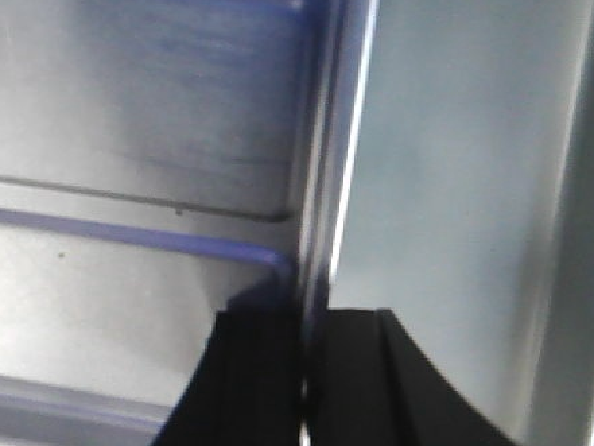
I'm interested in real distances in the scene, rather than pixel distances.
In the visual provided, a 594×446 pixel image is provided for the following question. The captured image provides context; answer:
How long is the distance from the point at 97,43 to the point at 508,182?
0.08 metres

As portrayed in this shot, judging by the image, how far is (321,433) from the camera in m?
0.09

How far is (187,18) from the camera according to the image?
114 mm

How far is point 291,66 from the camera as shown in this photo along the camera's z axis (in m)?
0.12

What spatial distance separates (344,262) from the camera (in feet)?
0.45

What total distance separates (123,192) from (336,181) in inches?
1.57

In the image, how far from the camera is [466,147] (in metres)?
0.13

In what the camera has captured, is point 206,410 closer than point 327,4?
Yes

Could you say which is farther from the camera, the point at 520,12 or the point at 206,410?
the point at 520,12

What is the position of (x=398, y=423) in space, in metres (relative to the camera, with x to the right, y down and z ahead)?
(0.013, 0.025, 0.085)

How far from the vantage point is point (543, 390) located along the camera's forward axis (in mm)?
140

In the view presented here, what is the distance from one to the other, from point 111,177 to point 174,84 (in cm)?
2.1

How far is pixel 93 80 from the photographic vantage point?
0.387 ft

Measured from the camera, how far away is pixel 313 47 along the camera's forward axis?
0.12 m

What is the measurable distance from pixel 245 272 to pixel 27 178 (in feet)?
0.15

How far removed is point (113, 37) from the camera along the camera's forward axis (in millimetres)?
115

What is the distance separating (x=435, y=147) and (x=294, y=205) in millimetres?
30

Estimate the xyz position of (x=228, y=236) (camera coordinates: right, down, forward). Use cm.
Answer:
(-1.3, 0.3, 12.6)

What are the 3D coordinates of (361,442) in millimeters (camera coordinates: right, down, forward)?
(8, 26, 83)
